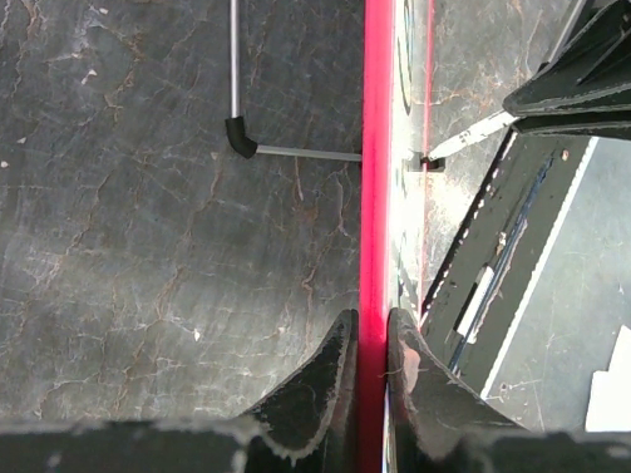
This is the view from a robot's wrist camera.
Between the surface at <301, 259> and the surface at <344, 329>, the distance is 24.1 cm.
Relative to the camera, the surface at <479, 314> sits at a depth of 48.4 cm.
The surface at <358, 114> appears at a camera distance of 38.2 cm.
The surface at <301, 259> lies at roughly 36.5 cm from the camera.
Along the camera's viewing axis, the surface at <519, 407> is 53.5 cm out.
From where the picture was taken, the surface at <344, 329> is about 12.5 cm away.
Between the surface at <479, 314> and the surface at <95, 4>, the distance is 37.6 cm.
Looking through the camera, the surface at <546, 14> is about 50.9 cm away.
